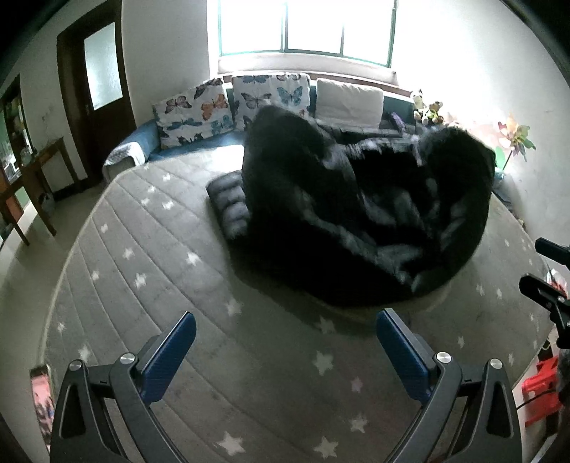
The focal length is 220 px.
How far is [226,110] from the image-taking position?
4.845ft

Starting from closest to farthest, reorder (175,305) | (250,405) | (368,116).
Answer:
(250,405) → (175,305) → (368,116)

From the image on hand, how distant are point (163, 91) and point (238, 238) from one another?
6.949 feet

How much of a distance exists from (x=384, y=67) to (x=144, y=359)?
346.7 centimetres

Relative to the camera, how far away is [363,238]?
28.1 centimetres

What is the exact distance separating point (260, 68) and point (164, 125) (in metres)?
1.34

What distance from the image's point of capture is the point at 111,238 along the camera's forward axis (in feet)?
1.12

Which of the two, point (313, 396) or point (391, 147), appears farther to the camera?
point (391, 147)

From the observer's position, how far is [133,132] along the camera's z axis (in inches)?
48.37

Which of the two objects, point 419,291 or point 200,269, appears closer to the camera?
point 419,291

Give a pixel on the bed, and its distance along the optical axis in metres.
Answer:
(150, 271), 0.297 metres

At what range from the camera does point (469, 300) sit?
0.26m

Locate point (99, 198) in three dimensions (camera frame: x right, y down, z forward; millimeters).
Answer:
(-517, -126, 435)

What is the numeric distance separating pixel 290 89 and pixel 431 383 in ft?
6.52

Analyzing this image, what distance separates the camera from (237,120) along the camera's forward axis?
63.13 inches

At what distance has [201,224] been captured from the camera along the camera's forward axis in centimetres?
36.4

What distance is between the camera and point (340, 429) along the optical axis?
0.544ft

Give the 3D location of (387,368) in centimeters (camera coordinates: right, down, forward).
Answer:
(12.0, 14.7, 21.0)
